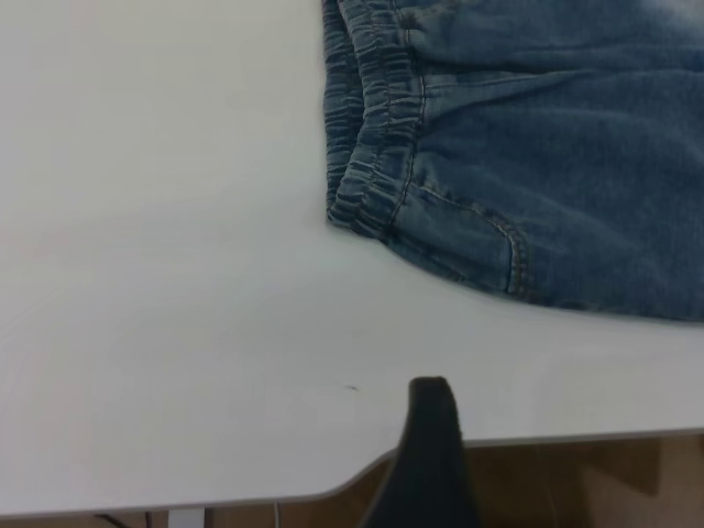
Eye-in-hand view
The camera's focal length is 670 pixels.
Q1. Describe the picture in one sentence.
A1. A blue denim garment with a gathered elastic band lies on a white tabletop, with a dark gripper finger blurred at the bottom edge.

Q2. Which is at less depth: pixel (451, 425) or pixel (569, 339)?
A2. pixel (451, 425)

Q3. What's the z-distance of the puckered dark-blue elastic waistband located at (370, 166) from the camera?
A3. around 0.462 m

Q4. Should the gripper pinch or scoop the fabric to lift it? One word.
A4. Pinch

